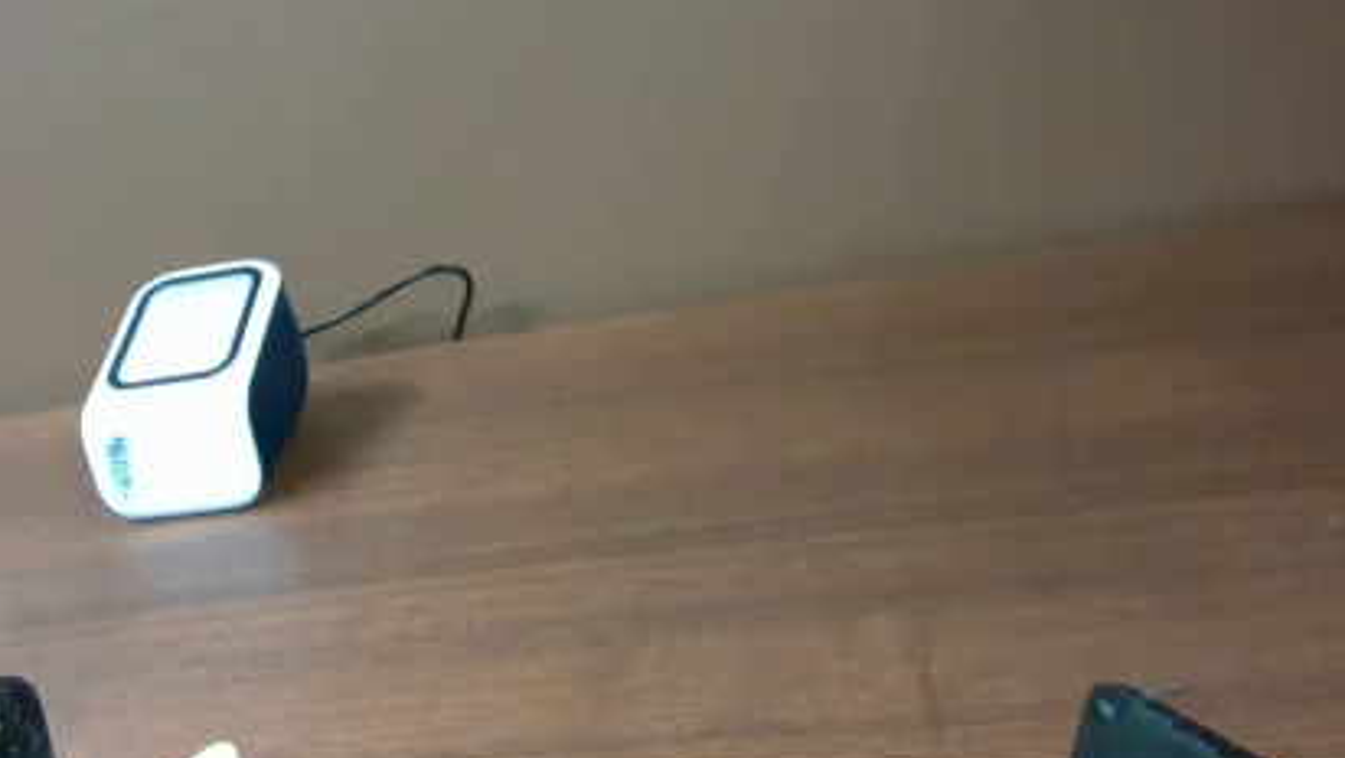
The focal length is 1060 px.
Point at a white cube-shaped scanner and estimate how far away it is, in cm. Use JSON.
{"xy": [190, 416], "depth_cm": 50.1}
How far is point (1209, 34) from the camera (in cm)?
55.2
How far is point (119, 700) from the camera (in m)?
0.409
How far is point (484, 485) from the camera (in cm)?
49.4
